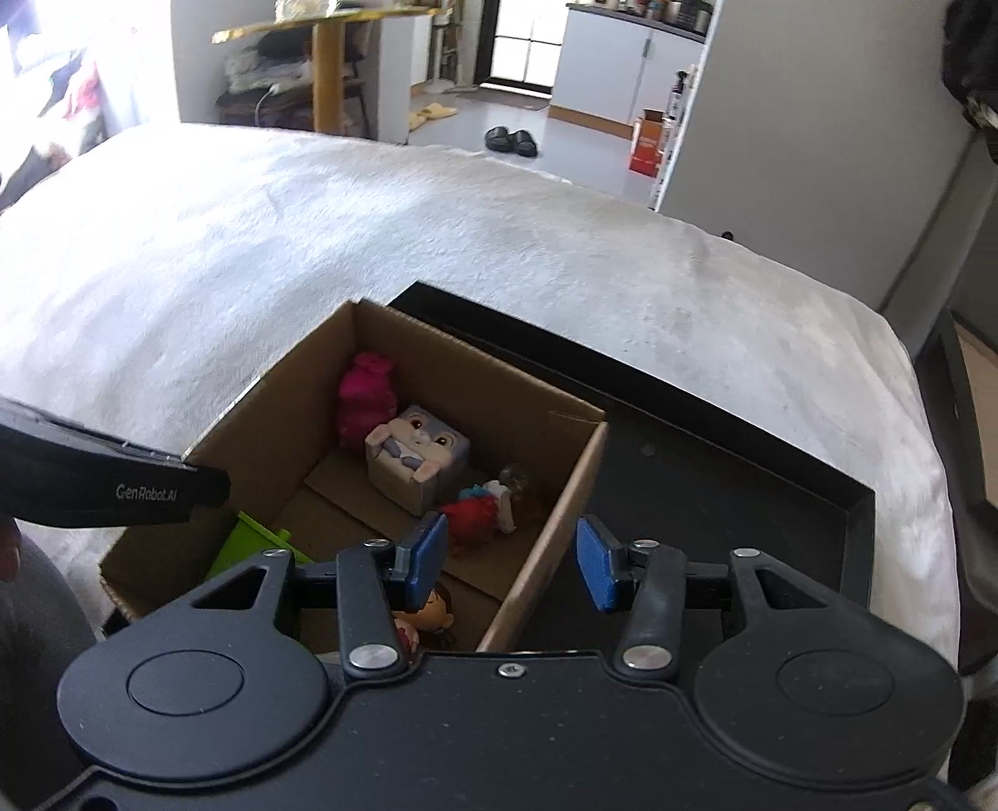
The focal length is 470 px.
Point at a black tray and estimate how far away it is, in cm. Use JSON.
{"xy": [691, 477], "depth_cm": 30.0}
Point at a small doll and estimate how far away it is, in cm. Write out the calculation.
Location: (368, 401)
Opposite edges: (366, 352), (366, 435)
Span in the image = 435 - 352 = 83 px
Actual span ≈ 4.5 cm
Depth = focal length · actual span / span in the image = 470 · 4.5 / 83 = 25.5 cm
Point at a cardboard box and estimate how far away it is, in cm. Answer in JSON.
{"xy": [292, 480], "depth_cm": 23.8}
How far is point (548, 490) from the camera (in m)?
0.25
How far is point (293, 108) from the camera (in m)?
1.07
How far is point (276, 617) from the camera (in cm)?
6.3
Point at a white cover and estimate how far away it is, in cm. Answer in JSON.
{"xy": [171, 263], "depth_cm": 39.4}
